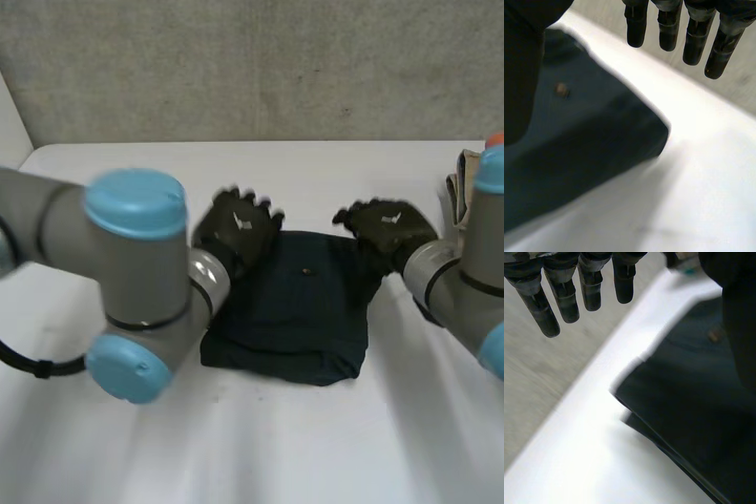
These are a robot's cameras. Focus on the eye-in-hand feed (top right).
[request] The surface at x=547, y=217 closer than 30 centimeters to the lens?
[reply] Yes.
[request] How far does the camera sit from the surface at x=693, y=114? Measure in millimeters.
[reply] 406
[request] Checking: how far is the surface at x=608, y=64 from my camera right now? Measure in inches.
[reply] 17.7
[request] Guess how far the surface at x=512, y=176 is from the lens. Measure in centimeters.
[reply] 16.0
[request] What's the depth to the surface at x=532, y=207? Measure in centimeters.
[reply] 15.2
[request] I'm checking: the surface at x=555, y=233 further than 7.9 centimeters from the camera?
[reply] Yes.
